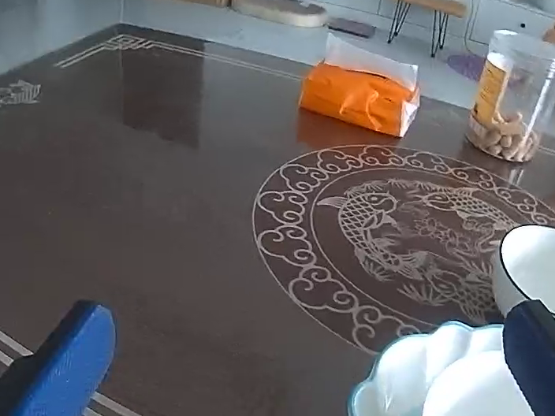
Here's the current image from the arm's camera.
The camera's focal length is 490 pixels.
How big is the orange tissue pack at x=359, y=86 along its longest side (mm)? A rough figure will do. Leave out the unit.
146
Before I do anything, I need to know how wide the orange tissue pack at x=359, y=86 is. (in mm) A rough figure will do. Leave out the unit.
96
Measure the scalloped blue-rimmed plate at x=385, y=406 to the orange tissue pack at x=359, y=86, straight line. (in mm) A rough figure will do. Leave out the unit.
441
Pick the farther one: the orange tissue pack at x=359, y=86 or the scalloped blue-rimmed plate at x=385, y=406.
orange tissue pack
